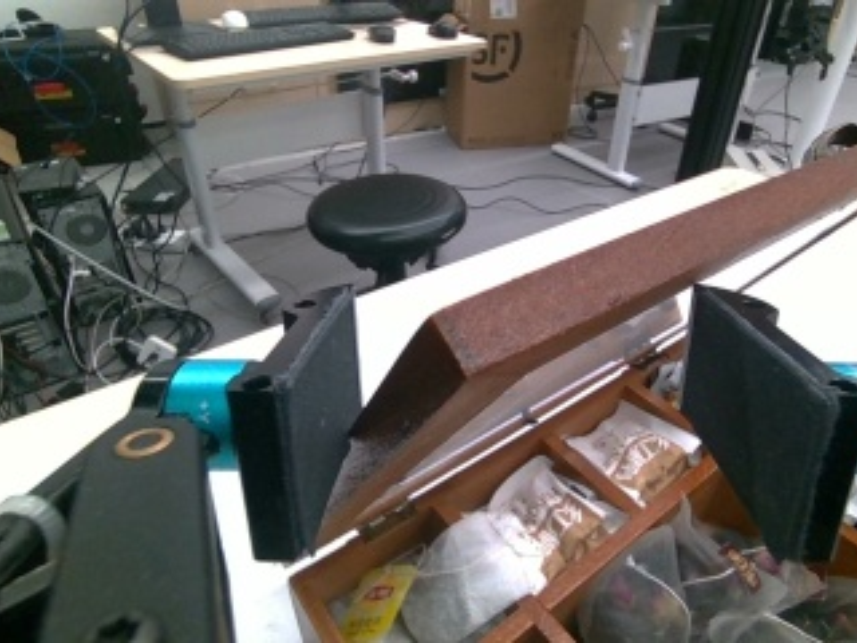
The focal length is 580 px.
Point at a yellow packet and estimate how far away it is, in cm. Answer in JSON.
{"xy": [381, 590], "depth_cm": 22.2}
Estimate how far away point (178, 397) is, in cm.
8.1
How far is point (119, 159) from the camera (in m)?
2.398
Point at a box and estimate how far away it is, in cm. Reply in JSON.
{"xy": [512, 84], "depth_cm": 260.4}
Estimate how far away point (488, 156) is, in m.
2.619
